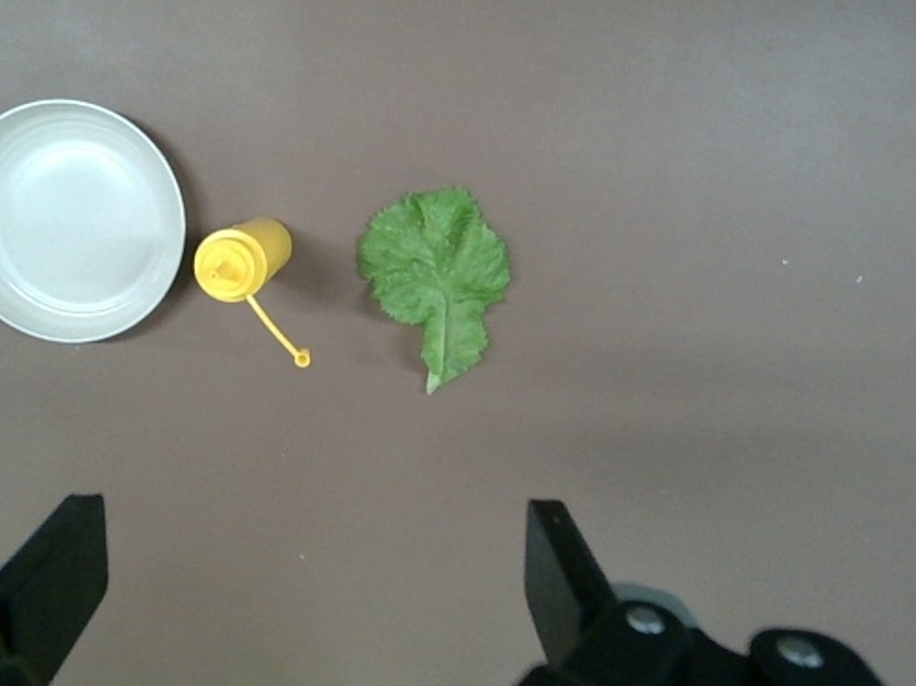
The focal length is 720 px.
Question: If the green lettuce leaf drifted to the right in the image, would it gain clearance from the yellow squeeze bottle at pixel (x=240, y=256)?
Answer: Yes

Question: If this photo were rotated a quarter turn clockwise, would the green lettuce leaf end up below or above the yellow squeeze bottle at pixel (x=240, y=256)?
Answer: Below

